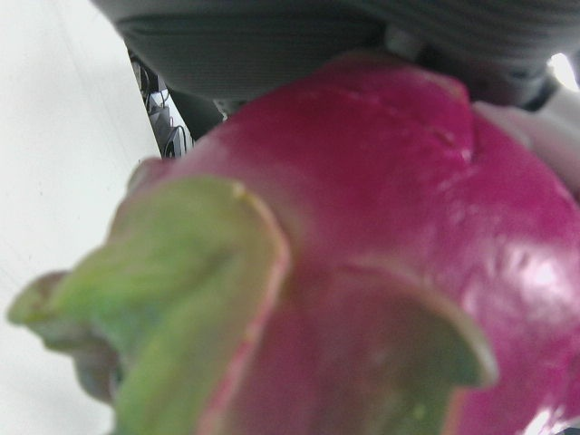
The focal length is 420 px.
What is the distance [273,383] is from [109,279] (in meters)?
0.031

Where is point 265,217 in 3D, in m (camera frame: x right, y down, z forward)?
(-0.004, 0.000, 0.063)

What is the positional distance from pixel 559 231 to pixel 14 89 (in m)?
0.491

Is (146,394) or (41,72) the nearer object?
(146,394)

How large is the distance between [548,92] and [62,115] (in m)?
0.528

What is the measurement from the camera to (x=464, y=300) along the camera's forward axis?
60mm

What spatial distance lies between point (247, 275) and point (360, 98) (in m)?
0.034

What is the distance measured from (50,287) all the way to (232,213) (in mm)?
48

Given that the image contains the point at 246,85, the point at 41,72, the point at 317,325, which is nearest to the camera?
the point at 317,325

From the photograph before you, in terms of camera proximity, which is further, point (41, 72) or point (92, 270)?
point (41, 72)

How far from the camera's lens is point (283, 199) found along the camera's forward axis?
0.216 feet

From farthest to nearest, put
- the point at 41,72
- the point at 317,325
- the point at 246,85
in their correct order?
the point at 41,72 > the point at 246,85 > the point at 317,325

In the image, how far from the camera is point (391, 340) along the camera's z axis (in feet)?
0.196

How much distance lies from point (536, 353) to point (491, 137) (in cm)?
3.5

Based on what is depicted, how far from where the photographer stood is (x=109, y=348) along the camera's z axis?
0.076 meters

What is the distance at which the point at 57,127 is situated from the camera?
0.483m

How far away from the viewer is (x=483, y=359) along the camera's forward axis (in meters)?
0.058

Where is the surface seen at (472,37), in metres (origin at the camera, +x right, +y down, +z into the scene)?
(0.027, -0.027, 0.062)

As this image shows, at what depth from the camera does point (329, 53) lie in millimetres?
76

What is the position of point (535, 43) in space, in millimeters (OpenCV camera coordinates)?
(36, -25, 61)

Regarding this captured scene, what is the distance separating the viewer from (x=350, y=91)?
0.070 metres

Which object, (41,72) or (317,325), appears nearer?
(317,325)

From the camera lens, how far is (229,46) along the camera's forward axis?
0.077 metres
